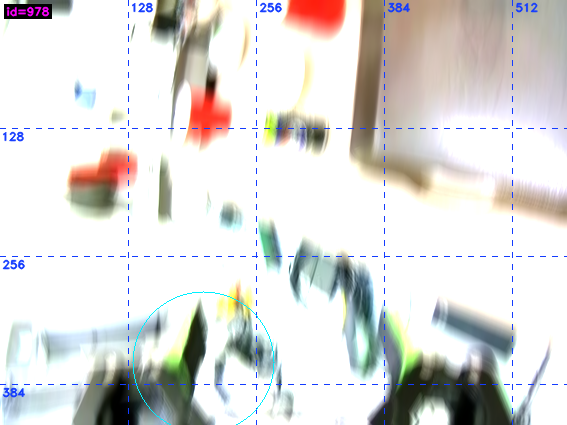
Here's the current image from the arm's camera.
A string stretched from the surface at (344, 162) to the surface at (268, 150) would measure 0.6 feet.
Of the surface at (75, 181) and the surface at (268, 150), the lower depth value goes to the surface at (268, 150).
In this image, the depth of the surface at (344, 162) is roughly 1.4 feet.
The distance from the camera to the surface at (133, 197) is 12.7 feet.
